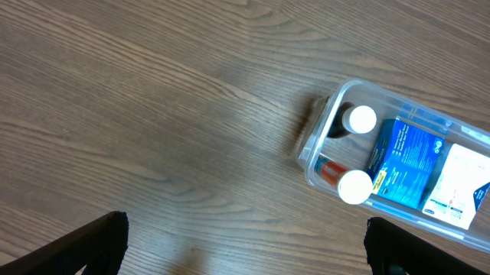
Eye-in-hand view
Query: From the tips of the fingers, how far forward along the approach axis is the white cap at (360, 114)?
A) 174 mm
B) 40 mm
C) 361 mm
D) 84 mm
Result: A
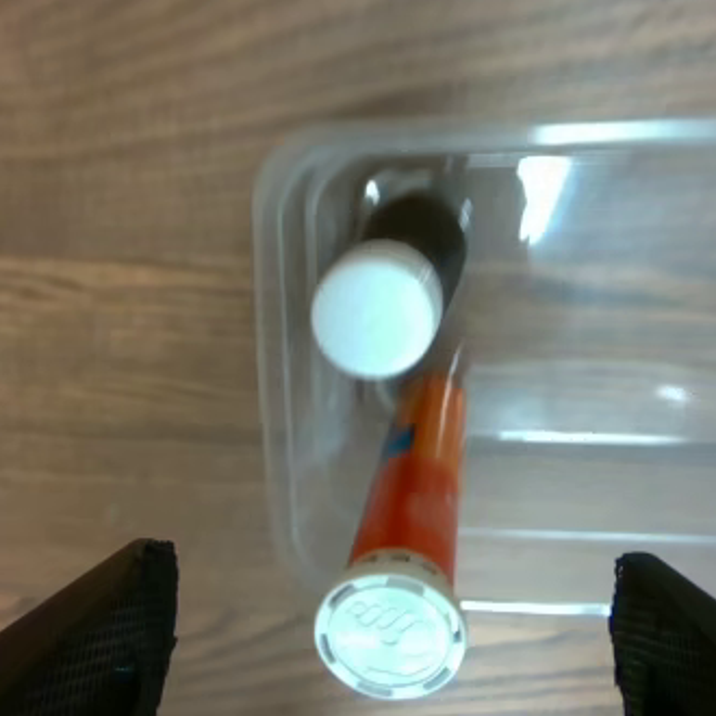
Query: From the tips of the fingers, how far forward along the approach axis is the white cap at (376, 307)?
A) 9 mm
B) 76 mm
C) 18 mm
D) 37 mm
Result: B
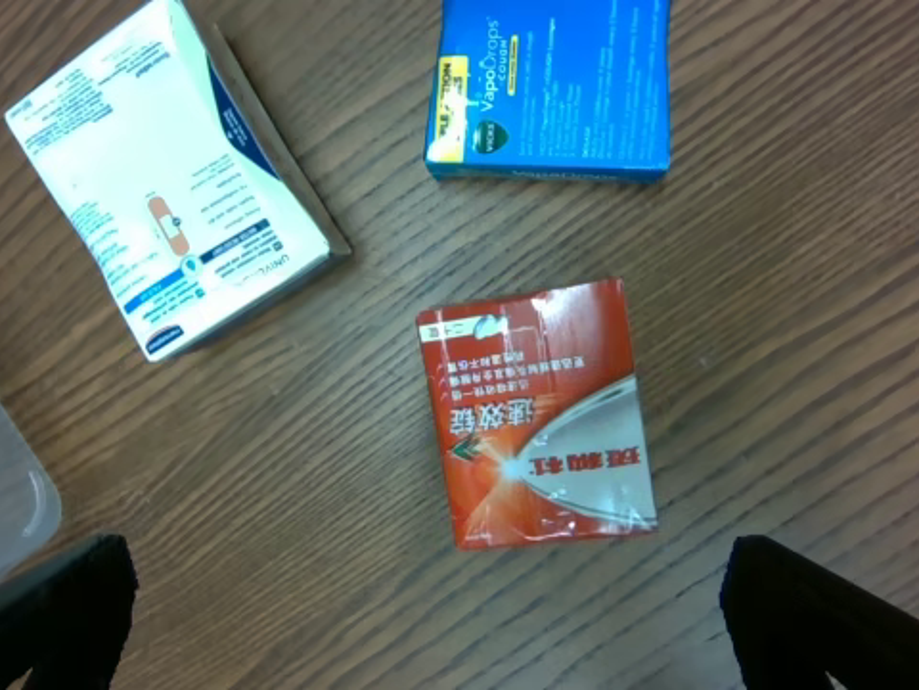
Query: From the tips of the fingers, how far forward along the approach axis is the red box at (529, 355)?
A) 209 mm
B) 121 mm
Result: B
